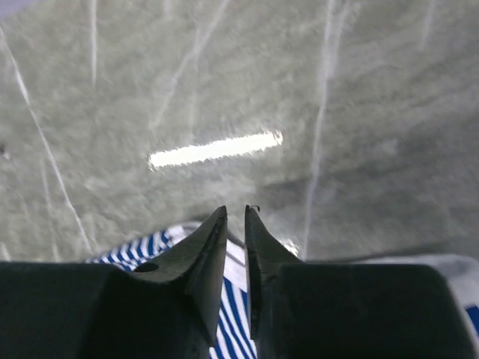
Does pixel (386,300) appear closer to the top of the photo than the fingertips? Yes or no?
No
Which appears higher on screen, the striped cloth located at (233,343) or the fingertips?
The fingertips
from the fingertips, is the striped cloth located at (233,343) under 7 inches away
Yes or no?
Yes
